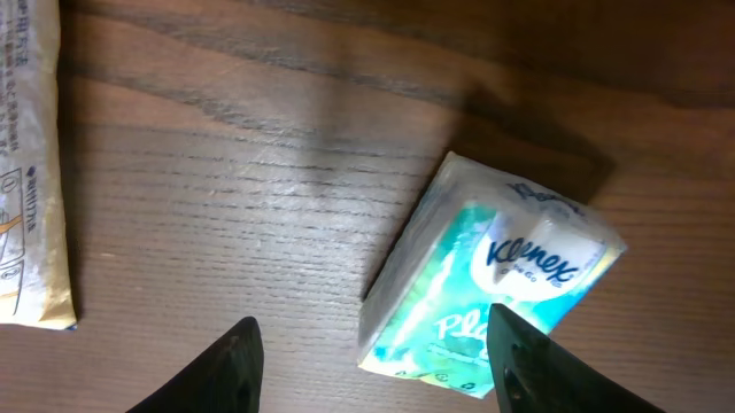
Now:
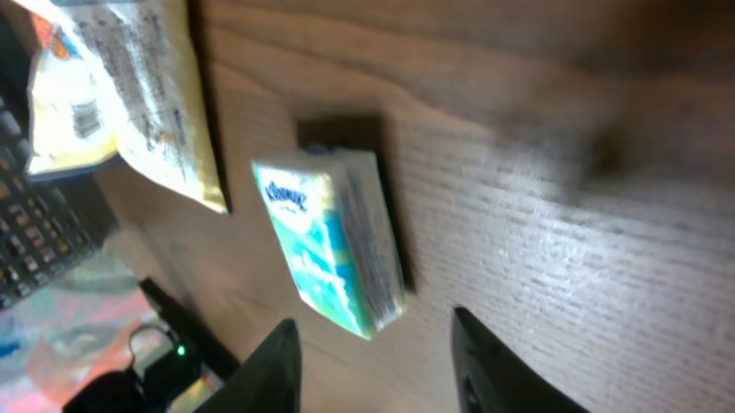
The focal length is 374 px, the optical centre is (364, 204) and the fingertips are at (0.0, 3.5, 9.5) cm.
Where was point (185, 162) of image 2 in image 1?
[29, 261]
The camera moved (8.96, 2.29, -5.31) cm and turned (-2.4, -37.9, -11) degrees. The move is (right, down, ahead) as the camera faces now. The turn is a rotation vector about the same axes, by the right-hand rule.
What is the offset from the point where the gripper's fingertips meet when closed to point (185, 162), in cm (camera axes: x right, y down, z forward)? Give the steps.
In image 1: (29, 261)
Lens distortion: small
Corrected for the turn = (29, 261) rotated by (2.4, 37.9, 11) degrees = (336, 204)
Disparity in x = 336 - 185 = 151 px
Pixels from centre = 336 - 364 = -28 px
Depth = (focal length * move right - pixels from centre * move ahead) / disparity = (374 * 8.96 - (-28) * (-5.31)) / 151 = (3351.04 - 148.68) / 151 = 3202.36 / 151 = 21.2 cm
Right of the camera = (x - centre x) * depth / focal length = (185 - 364) * 21.2 / 374 = -10.1 cm
Down from the camera = (y - centre y) * depth / focal length = (162 - 204) * 21.2 / 374 = -2.4 cm
Offset = (right, down, depth) - fingertips = (-10.1, -2.4, 21.2) - (0.0, 3.5, 9.5) = (-10.1, -5.9, 11.7) cm
Between the fingers? no
